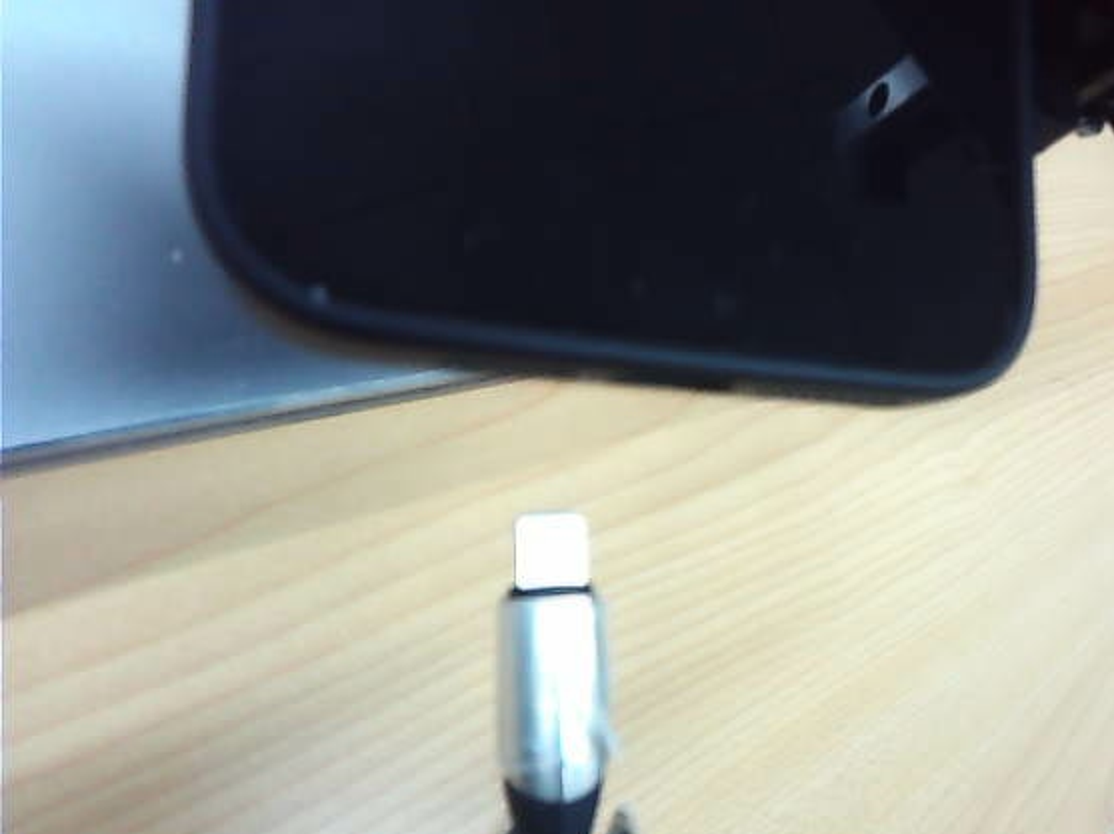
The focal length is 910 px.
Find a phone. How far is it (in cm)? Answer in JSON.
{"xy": [735, 195], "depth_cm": 7.9}
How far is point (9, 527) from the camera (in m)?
0.13
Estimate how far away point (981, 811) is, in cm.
27.0
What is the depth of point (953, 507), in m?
0.31
